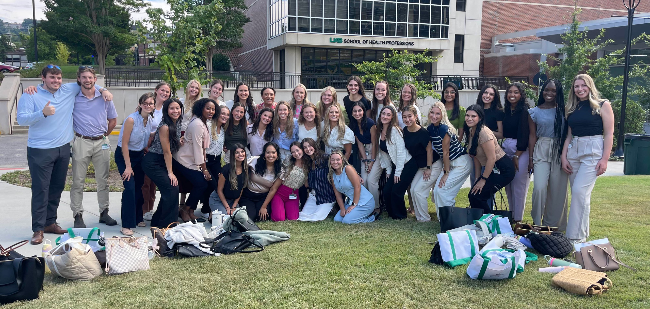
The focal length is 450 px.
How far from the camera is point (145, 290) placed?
4.01m

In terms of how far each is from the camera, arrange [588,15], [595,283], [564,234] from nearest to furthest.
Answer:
[595,283]
[564,234]
[588,15]

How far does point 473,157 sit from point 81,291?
16.1 feet

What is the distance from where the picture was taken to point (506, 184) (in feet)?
19.4

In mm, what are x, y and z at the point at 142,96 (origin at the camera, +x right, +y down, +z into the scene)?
(-2367, -751, 5891)

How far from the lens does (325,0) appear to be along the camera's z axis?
28875 millimetres

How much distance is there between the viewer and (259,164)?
21.5 ft

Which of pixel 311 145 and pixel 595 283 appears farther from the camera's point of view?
pixel 311 145

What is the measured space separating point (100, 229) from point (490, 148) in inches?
202

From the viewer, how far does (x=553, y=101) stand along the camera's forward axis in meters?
5.85

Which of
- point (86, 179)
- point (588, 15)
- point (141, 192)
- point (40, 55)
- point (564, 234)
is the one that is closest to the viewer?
point (564, 234)

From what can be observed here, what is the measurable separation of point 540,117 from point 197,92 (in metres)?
4.83

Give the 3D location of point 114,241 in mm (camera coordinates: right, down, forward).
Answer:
(-2065, 848, 4445)

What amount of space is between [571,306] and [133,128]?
5.17 metres

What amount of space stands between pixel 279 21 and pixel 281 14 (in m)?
0.62

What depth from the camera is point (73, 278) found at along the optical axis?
4.21 m

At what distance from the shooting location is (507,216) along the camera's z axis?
561cm

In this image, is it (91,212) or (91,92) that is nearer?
(91,92)

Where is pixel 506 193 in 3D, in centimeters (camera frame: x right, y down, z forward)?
(260, 55, 648)

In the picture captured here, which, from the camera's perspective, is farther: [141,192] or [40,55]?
[40,55]

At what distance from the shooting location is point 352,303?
12.3 ft

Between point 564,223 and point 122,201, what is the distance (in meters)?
5.67

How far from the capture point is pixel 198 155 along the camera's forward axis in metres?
5.98
